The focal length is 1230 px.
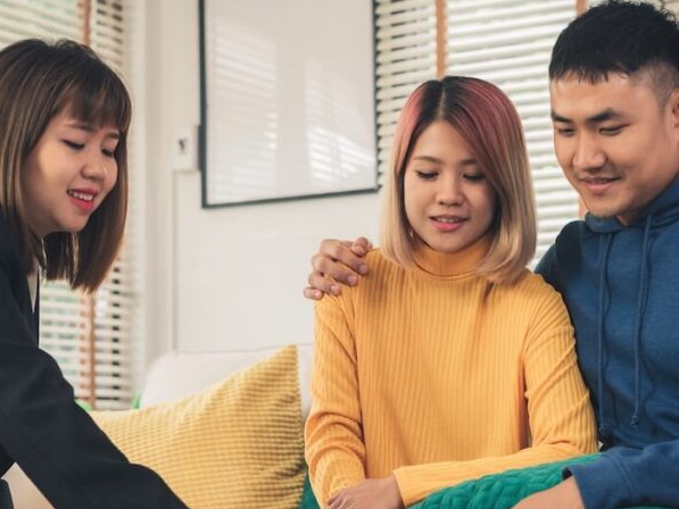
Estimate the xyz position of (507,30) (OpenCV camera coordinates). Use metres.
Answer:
(0.49, -0.65, 3.58)

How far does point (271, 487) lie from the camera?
248cm

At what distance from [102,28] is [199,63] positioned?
0.34 metres

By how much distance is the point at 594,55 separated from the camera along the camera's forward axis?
5.95ft

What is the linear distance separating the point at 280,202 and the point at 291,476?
1427mm

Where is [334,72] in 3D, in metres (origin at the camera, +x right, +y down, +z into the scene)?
(-0.01, -0.56, 3.76)

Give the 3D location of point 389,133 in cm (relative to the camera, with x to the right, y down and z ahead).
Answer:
(15, -36, 366)

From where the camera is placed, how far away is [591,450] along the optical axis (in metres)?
1.74

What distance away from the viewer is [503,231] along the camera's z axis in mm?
1913

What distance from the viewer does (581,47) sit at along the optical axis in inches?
71.9

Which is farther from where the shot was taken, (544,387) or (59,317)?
(59,317)

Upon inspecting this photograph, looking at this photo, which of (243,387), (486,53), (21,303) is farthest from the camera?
(486,53)

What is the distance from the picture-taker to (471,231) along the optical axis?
193 centimetres

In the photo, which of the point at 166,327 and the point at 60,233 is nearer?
the point at 60,233

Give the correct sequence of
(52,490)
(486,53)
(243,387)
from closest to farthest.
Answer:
(52,490), (243,387), (486,53)

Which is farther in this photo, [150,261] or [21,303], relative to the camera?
[150,261]

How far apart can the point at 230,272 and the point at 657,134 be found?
2221 mm

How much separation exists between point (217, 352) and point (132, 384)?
120cm

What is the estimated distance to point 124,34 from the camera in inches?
160

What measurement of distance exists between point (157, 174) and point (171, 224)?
0.59ft

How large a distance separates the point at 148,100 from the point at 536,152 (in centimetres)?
130

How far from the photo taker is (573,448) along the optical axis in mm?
1713

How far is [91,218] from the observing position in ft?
6.35
